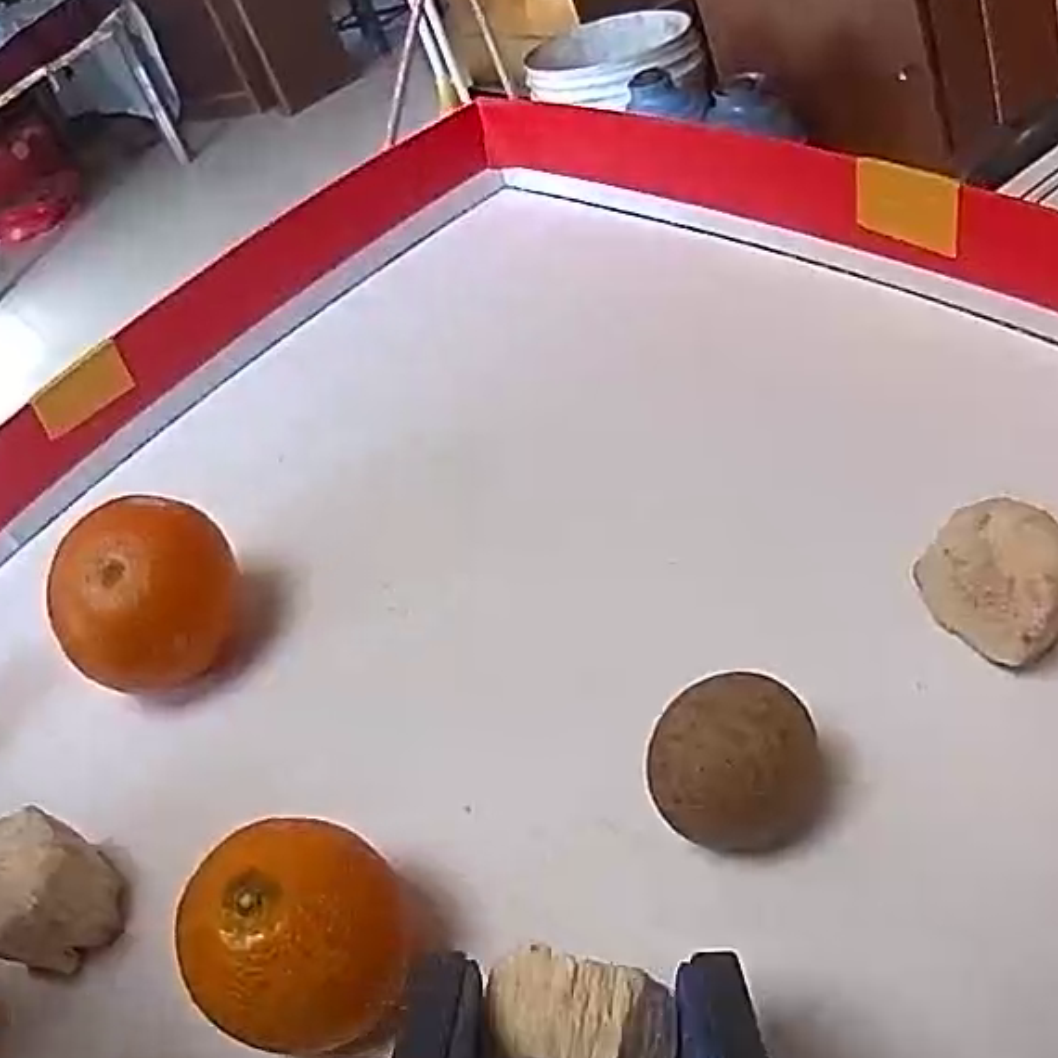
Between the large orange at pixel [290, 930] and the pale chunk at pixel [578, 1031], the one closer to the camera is the pale chunk.
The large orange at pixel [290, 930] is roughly 3.0 cm across.
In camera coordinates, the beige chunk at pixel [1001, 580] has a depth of 15.3 cm.
